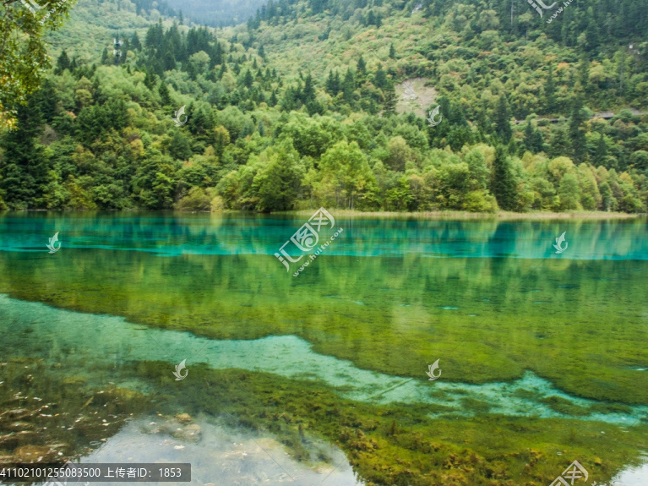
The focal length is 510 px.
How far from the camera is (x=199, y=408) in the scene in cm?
878

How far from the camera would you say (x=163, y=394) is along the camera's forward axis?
30.7 feet

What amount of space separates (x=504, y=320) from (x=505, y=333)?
1597 mm

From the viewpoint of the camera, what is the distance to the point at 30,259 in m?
27.3

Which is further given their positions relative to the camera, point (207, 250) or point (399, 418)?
point (207, 250)

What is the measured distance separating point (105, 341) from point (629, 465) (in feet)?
37.0

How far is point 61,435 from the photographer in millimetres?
7353

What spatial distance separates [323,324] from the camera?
49.8 feet

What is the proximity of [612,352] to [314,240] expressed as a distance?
30903 mm

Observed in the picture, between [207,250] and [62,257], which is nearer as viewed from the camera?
[62,257]

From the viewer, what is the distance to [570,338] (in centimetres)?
1409

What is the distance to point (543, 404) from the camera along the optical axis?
9580 mm

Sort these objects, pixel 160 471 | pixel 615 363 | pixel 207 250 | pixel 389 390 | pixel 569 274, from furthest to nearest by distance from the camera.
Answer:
pixel 207 250 > pixel 569 274 > pixel 615 363 > pixel 389 390 > pixel 160 471

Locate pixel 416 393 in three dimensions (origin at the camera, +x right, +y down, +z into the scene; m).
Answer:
(1.80, 2.92, 9.90)

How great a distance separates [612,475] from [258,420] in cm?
520

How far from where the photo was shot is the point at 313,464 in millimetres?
7052

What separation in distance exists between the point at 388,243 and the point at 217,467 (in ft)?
111

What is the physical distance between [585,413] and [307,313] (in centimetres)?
913

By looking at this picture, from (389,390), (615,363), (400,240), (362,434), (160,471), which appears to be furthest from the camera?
(400,240)

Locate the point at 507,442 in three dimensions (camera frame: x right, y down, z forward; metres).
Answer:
(2.82, 3.07, 7.90)

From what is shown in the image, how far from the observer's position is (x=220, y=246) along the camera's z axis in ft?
119

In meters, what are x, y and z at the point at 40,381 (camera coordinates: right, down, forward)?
(-5.46, 2.67, 9.58)

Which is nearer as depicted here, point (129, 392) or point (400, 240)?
point (129, 392)
